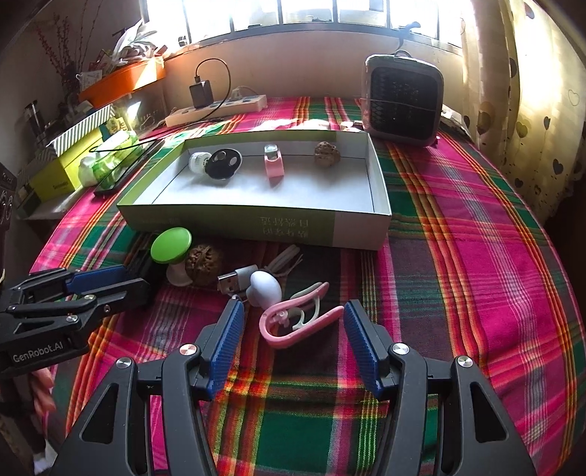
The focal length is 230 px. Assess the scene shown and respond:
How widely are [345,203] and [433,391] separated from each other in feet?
0.559

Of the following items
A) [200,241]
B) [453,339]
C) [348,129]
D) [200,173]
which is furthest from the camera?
[348,129]

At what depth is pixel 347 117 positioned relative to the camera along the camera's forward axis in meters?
0.390

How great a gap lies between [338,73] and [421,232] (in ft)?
1.727

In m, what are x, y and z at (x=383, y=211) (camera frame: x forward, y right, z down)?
(0.158, 0.066, -0.019)

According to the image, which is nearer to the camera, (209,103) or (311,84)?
(209,103)

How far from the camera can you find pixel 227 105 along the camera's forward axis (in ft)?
1.445

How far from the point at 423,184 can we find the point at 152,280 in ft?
0.917

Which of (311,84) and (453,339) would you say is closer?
(453,339)

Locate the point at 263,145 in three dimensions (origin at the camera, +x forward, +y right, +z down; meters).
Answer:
(0.268, -0.036, -0.115)

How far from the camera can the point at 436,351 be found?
11.0 centimetres

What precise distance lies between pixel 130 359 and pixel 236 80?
2.259 ft

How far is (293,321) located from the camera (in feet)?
0.429

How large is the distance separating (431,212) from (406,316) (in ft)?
0.383

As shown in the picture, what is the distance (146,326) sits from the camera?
0.134 metres

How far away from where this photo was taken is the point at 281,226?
0.527 feet

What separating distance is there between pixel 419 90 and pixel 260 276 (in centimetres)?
30.3

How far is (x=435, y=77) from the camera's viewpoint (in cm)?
20.5

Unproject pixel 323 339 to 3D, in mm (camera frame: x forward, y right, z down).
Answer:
(126, 18, 60)

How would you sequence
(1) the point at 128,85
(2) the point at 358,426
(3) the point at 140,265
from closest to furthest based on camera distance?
1. (2) the point at 358,426
2. (3) the point at 140,265
3. (1) the point at 128,85

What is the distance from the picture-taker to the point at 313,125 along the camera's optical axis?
1.151 ft

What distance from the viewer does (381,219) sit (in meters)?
0.142

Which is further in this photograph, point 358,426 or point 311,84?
point 311,84
